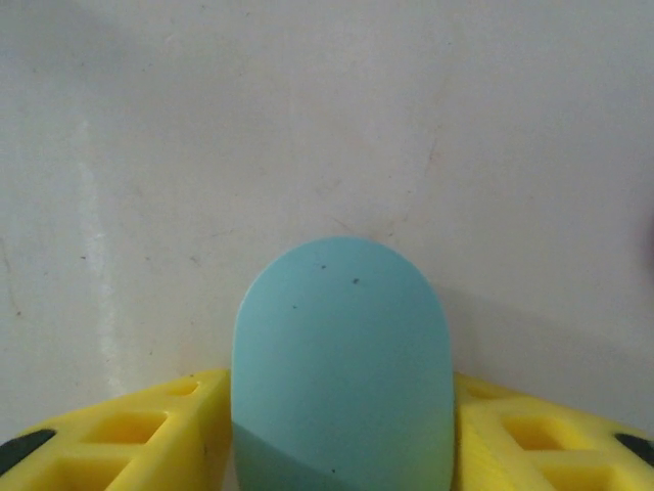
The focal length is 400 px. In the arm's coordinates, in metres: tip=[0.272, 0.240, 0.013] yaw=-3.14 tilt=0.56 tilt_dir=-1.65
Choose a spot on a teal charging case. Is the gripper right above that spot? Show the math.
Teal charging case: pixel (341, 357)
Spot straight below the gripper: (330, 389)
Gap right in the image ≈ 0.000 m
Gap up in the image ≈ 0.012 m
Image right, in the arm's axes = (cos(yaw), sin(yaw)) = (cos(-3.14), sin(-3.14)) = (-1.000, -0.002)
Image up, in the arm's axes = (-sin(yaw), cos(yaw)) = (0.002, -1.000)
Move = gap right × image right + gap up × image up = 0.000 × (-1.000, -0.002) + 0.012 × (0.002, -1.000) = (0.000, -0.012) m
Goal = tip + move = (0.272, 0.240) + (0.000, -0.012) = (0.272, 0.228) m
Distance to move = √(0.000² + (-0.012)²) = 0.012 m
Lined up (within 0.02 m)? 0.012 < 0.02, so yes
